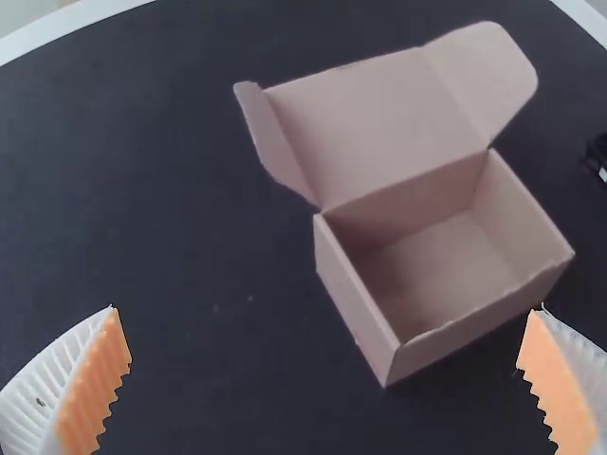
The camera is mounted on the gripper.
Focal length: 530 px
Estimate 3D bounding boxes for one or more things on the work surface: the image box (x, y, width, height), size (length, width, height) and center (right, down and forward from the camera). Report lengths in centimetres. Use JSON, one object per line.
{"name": "open cardboard box", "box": [234, 23, 340, 363], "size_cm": [24.6, 23.4, 16.8], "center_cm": [9.1, -3.4, 42.5]}

